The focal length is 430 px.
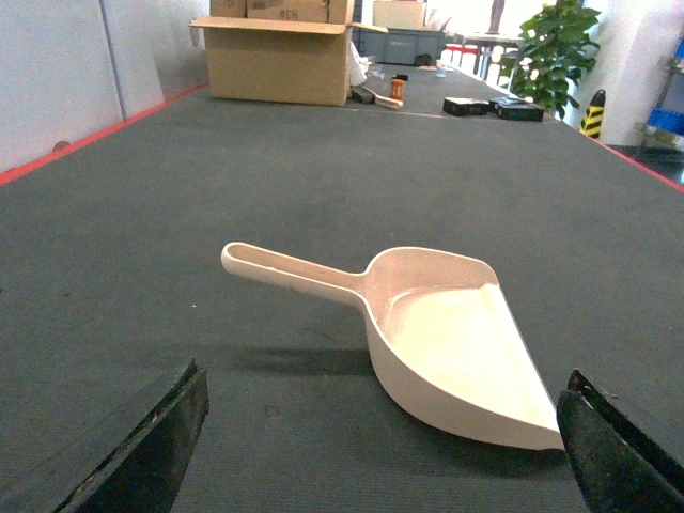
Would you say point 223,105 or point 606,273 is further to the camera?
point 223,105

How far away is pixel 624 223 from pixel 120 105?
1.233 meters

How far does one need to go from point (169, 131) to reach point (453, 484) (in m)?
1.063

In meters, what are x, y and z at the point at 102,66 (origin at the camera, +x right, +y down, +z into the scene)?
(-0.624, -0.499, 1.053)

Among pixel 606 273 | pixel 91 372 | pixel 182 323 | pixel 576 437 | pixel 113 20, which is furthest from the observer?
pixel 113 20

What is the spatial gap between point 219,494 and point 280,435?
59 millimetres

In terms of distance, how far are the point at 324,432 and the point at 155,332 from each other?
0.654 feet

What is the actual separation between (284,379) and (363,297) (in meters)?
0.101

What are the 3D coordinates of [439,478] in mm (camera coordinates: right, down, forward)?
(61, 150, 301)

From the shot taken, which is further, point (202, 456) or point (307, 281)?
point (307, 281)

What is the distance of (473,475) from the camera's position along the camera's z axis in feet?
0.998

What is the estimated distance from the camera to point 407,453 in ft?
1.039

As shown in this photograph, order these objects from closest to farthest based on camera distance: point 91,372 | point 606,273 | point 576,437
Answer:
point 576,437 < point 91,372 < point 606,273

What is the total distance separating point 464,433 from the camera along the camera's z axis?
323 millimetres

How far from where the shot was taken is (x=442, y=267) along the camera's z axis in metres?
0.496

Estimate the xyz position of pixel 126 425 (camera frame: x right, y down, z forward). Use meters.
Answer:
(-0.041, 0.029, 0.076)

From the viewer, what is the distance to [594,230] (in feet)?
2.282

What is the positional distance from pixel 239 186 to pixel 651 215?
742 mm

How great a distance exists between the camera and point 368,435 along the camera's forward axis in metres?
0.329

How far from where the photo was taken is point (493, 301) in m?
0.477

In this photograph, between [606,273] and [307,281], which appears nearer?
[307,281]

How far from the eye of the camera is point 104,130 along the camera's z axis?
41.28 inches

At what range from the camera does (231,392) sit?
0.356 m
